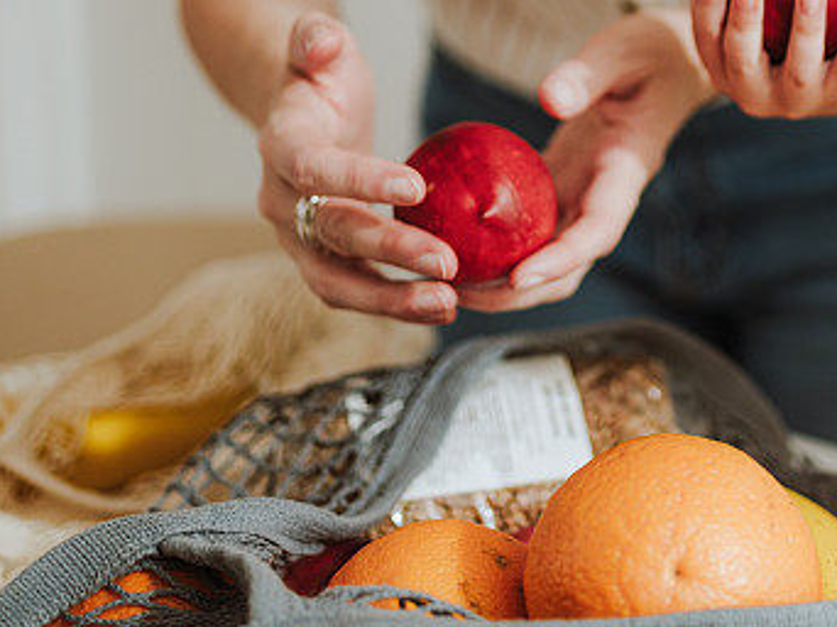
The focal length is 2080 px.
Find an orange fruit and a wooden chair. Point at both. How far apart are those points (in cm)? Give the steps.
Orange fruit: pixel (669, 535), depth ~ 66.2 cm
Wooden chair: pixel (74, 282), depth ~ 153.0 cm
Offset in the image plane ~ 42.6 cm
Depth offset = 153.0 - 66.2 = 86.8 cm
Distance = sqrt(offset in the image plane**2 + depth offset**2) = sqrt(42.6**2 + 86.8**2) = 96.7 cm
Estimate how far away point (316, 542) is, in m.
0.737
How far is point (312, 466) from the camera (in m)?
0.807
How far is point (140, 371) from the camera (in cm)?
99.4
